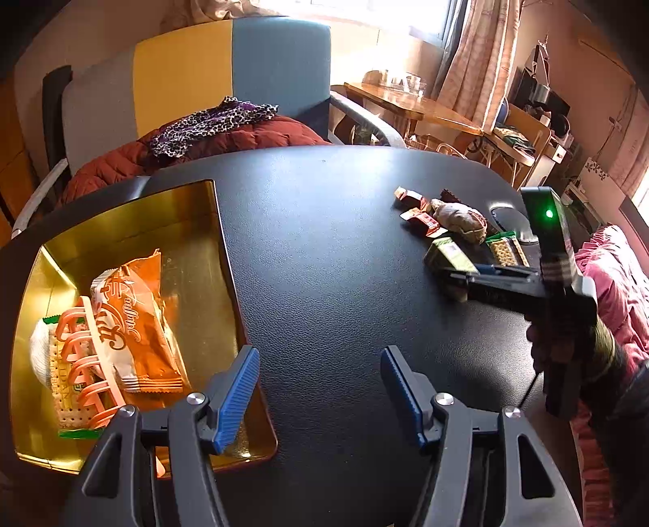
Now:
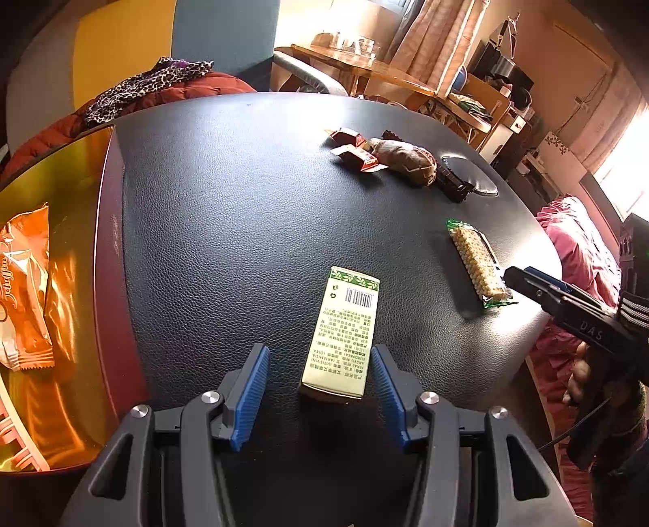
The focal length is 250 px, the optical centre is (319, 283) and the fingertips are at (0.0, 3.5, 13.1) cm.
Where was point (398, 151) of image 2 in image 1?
[455, 214]
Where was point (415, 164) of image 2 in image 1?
[470, 227]
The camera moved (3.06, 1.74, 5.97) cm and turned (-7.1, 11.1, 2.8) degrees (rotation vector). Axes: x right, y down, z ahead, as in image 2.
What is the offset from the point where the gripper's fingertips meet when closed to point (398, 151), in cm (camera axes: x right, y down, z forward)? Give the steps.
Match in image 1: (455, 214)
Lens distortion: too large to triangulate
Depth by eye ≈ 26.9 cm
Right of the camera ≈ 9.9 cm
Down from the camera ≈ -16.6 cm
From the fingertips = (right, down, depth) − fingertips = (9.9, -16.6, 26.9) − (0.0, 3.5, 13.1) = (9.9, -20.1, 13.8) cm
Between the fingers? no
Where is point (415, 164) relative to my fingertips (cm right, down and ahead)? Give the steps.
Match in image 1: (470, 227)
Lens distortion: too large to triangulate
Depth by eye ≈ 26.4 cm
Right of the camera ≈ 11.8 cm
Down from the camera ≈ -14.5 cm
From the fingertips = (right, down, depth) − fingertips = (11.8, -14.5, 26.4) − (0.0, 3.5, 13.1) = (11.8, -18.0, 13.3) cm
Between the fingers? no
